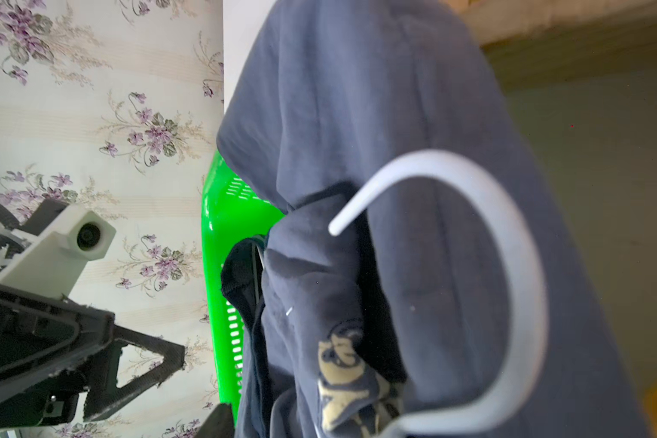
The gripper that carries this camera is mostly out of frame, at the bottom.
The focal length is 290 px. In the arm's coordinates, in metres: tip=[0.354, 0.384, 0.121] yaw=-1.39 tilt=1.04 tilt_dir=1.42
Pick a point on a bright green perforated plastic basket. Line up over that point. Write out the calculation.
Bright green perforated plastic basket: pixel (238, 215)
Where the gripper would land: (320, 414)
Offset right in the image ≈ -0.210 m
Offset up in the image ≈ 0.053 m
Image right, in the arm's axes = (cos(yaw), sin(yaw)) = (cos(-1.39), sin(-1.39)) = (0.180, -0.984)
Image up, in the arm's axes = (-sin(yaw), cos(yaw)) = (0.984, 0.180)
Move = offset right * image right + offset up * image up = -0.210 * (0.180, -0.984) + 0.053 * (0.984, 0.180) = (0.014, 0.216) m
Goal = tip + move = (0.354, 0.384) + (0.014, 0.216) = (0.368, 0.600) m
Distance to move = sqrt(0.014^2 + 0.216^2) = 0.216 m
Lined up already (within 0.02 m)? 0.216 >= 0.02, so no
